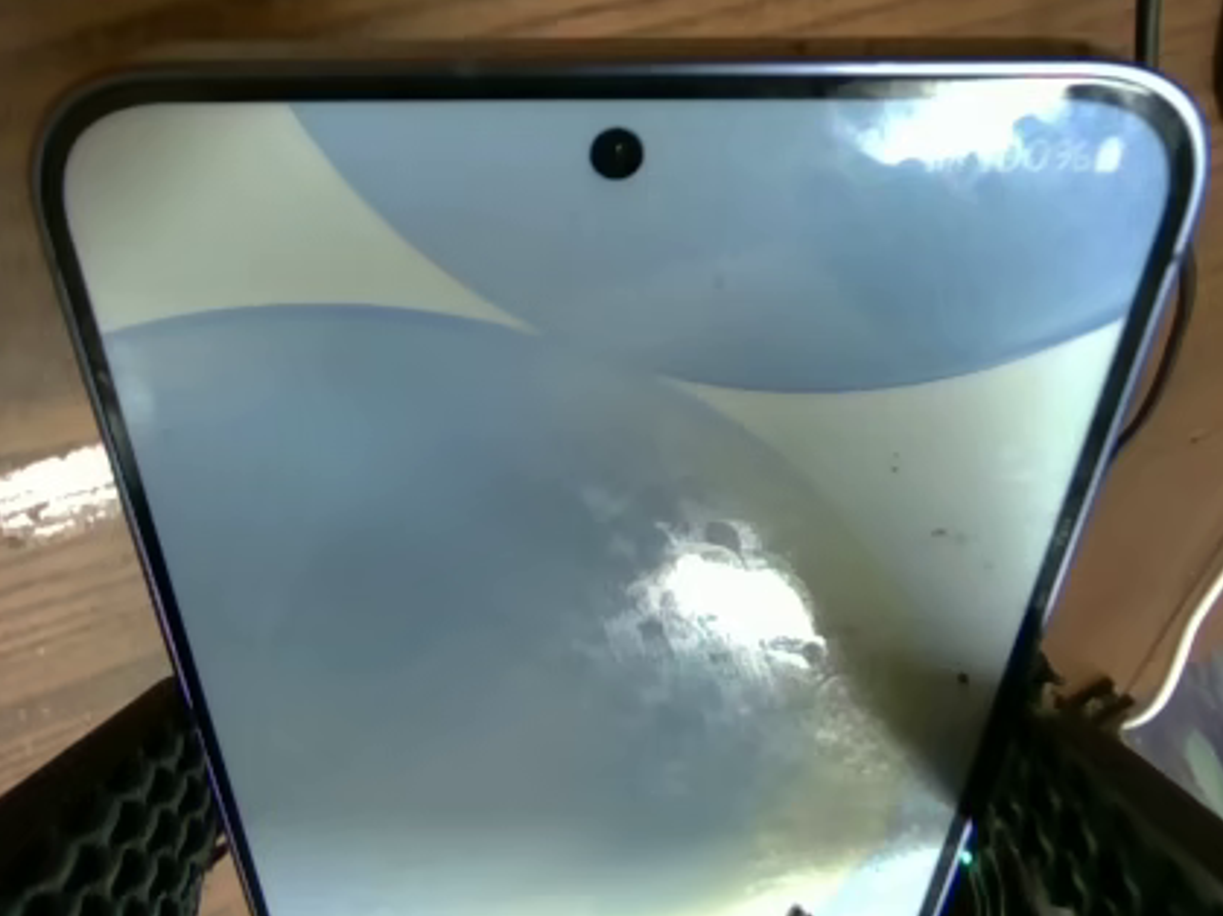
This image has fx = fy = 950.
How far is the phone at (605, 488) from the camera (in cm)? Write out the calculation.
Actual size: about 7.4 cm
Opposite edges: (121, 488), (1093, 488)
Size in the image = 1093 - 121 = 972 px
Depth = focal length * actual size / size in the image = 950 * 7.4 / 972 = 7.2 cm
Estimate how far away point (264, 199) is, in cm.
6.1
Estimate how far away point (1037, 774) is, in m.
0.075
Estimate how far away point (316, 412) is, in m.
0.068
